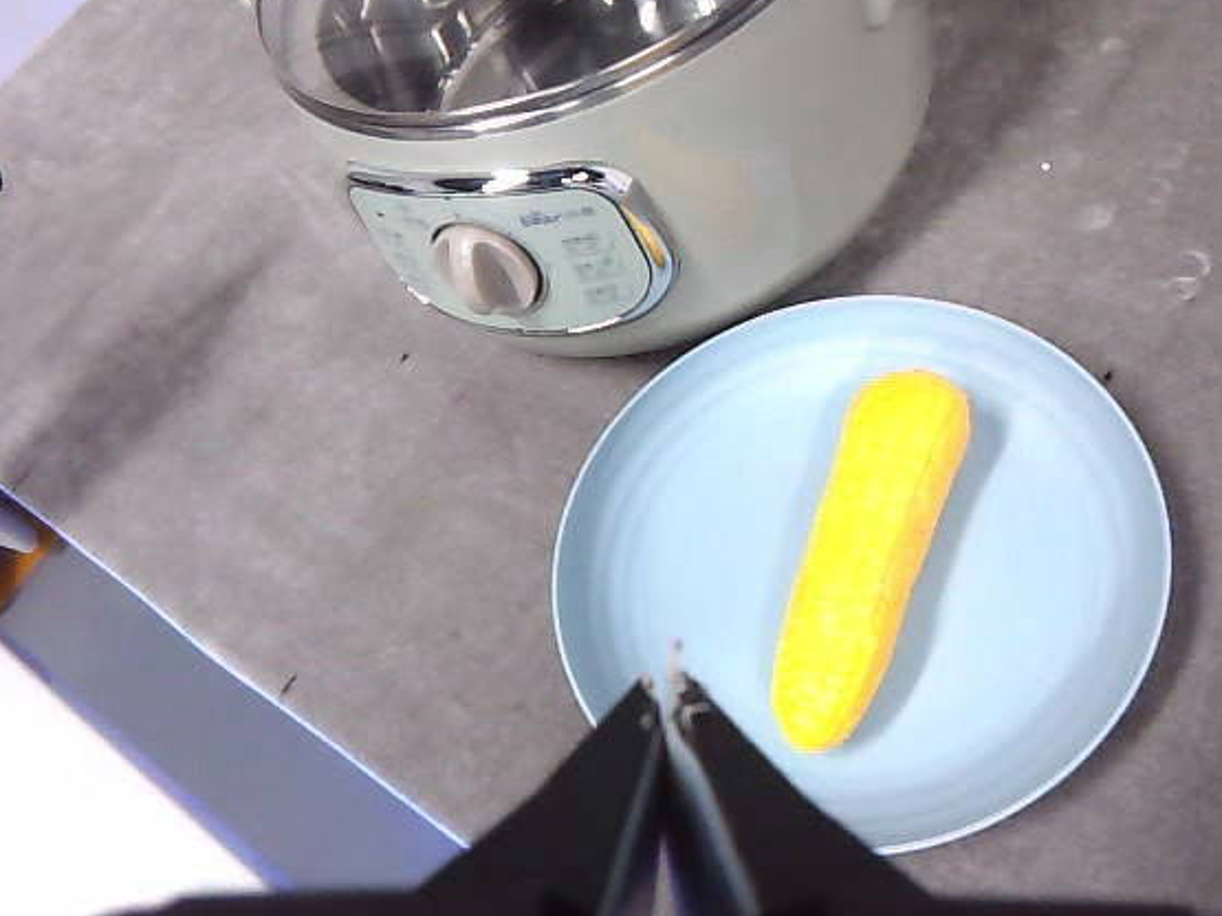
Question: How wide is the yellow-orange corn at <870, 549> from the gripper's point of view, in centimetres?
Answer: Around 3.8 centimetres

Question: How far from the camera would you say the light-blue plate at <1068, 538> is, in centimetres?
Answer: Around 32.6 centimetres

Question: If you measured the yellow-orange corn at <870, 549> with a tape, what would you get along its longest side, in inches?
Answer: Around 5.1 inches

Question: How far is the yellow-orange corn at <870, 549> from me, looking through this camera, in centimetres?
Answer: Around 30.7 centimetres

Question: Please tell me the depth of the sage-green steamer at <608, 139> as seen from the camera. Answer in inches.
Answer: Around 12.2 inches

